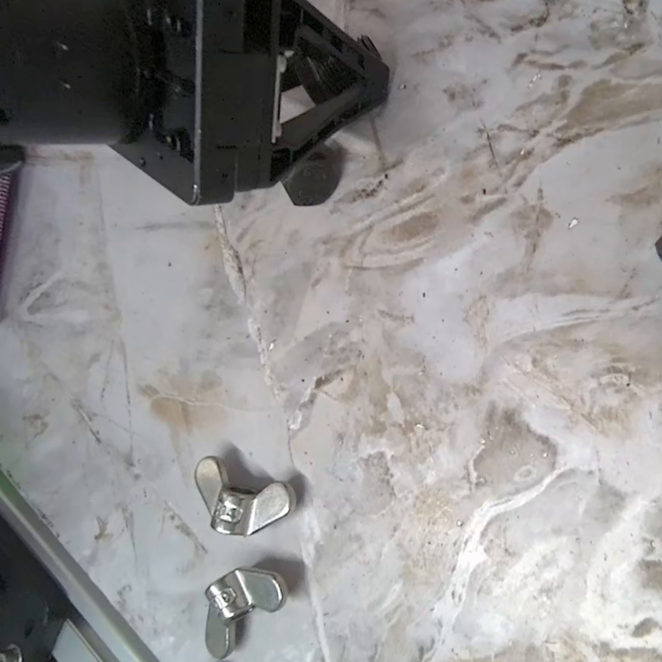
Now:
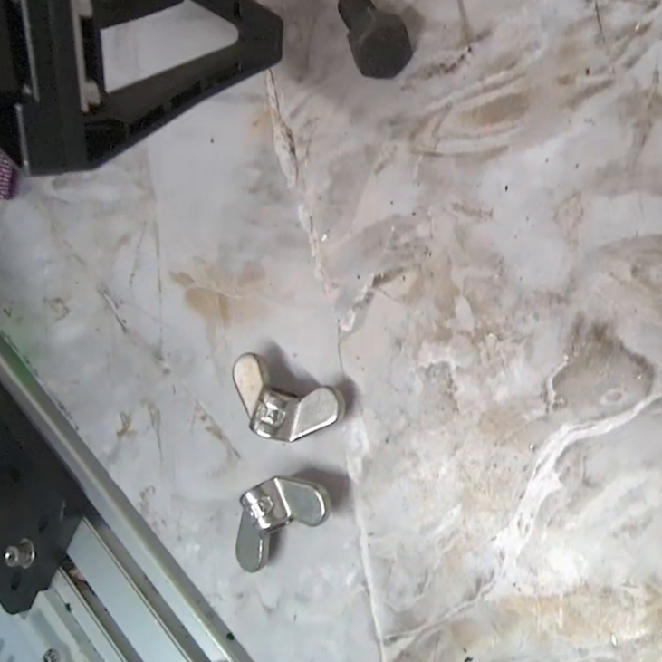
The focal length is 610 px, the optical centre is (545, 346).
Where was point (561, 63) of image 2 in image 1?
[462, 185]
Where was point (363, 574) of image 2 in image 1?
[321, 652]
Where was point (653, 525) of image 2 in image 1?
[565, 586]
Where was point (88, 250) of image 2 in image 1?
[62, 369]
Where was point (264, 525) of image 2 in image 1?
[229, 614]
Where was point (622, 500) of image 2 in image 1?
[538, 565]
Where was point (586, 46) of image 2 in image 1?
[482, 170]
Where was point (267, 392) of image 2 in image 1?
[226, 492]
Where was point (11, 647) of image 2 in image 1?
out of view
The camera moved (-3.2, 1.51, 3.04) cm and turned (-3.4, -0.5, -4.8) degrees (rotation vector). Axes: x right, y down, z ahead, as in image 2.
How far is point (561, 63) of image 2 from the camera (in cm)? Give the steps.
In image 1: (462, 185)
Lens distortion: small, but non-square pixels can throw off triangulation
Estimated depth: about 22.0 cm
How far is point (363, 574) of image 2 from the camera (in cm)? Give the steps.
In image 1: (321, 652)
Lens distortion: small, but non-square pixels can throw off triangulation
Estimated depth: about 23.9 cm
